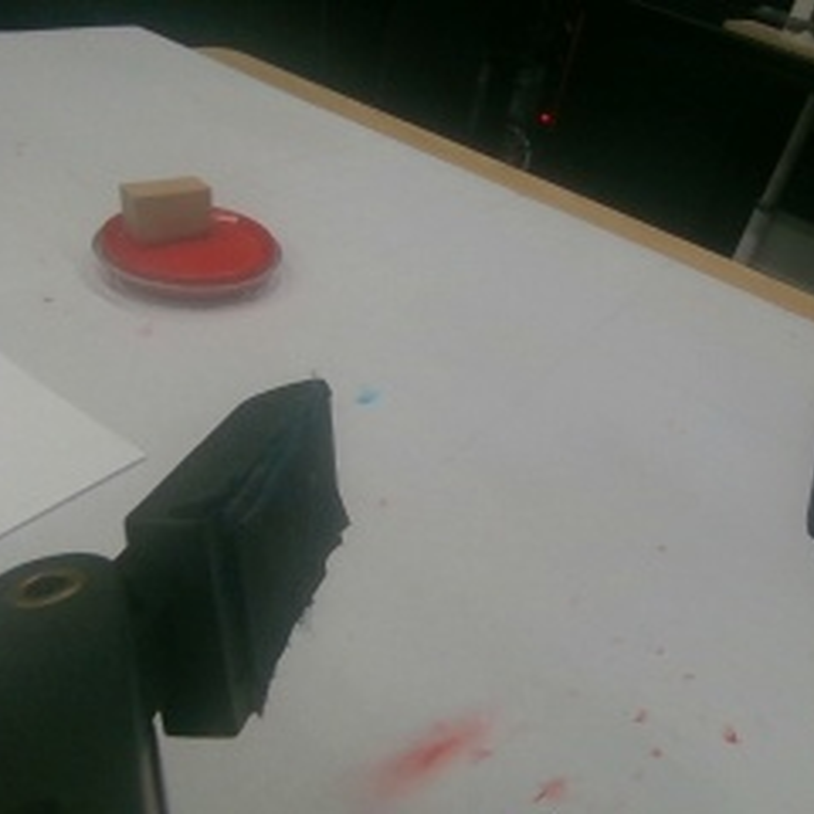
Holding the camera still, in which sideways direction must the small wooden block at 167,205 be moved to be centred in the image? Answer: right
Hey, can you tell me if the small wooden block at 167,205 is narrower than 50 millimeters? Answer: yes
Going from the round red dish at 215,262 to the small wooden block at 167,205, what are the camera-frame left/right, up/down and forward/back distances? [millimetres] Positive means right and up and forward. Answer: -18, +24, -7
